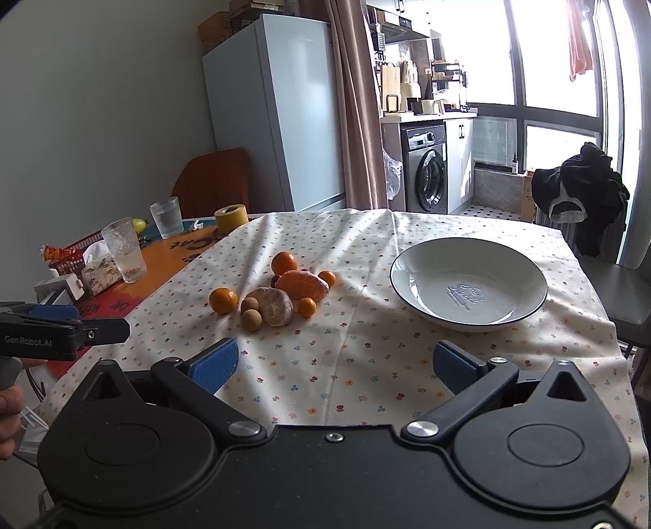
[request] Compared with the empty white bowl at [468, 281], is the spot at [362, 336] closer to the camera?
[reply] Yes
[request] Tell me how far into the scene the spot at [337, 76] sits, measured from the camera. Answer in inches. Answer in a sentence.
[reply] Relative to the camera, the spot at [337, 76] sits at a depth of 46.2 inches.
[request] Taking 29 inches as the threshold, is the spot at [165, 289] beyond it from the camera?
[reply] No
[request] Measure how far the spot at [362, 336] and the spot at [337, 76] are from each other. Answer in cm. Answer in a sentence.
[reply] The distance from the spot at [362, 336] to the spot at [337, 76] is 126.0 centimetres.
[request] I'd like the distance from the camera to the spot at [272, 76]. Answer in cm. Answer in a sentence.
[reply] The z-distance from the camera to the spot at [272, 76] is 96.5 centimetres.
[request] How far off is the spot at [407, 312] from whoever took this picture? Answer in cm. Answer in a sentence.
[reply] The camera sees the spot at [407, 312] at a depth of 36.5 centimetres.
